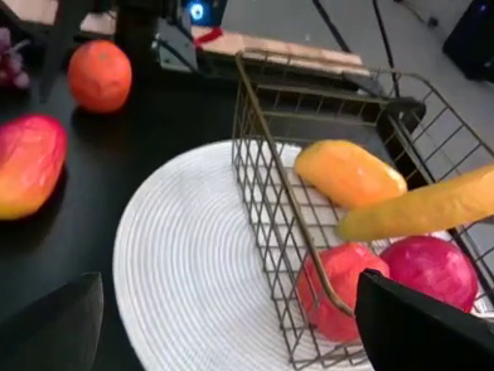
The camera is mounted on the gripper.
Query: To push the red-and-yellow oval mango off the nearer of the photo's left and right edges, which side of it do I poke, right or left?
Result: right
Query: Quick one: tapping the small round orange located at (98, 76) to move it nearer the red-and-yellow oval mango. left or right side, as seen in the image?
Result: right
